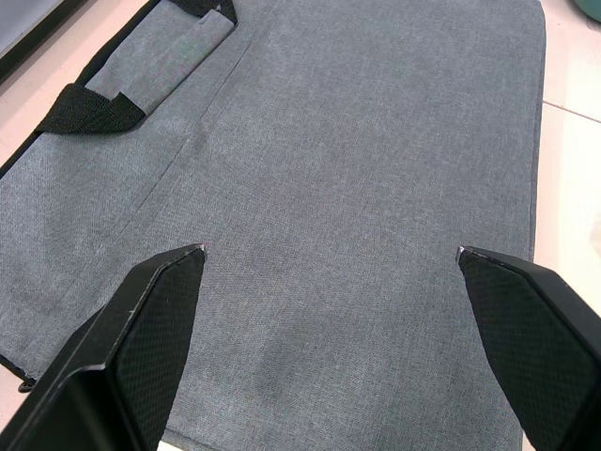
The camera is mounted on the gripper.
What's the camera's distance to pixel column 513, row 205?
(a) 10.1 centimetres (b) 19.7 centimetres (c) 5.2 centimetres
(b)
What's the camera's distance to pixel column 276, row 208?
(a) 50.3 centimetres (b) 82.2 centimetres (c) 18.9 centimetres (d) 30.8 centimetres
(c)
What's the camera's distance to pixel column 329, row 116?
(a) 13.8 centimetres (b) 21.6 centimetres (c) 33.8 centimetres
(b)
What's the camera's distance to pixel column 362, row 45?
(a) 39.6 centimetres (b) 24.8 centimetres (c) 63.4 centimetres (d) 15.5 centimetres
(b)
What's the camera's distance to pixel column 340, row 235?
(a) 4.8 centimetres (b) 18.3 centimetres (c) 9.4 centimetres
(b)
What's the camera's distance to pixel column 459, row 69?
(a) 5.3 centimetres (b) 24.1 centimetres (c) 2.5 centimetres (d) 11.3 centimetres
(b)
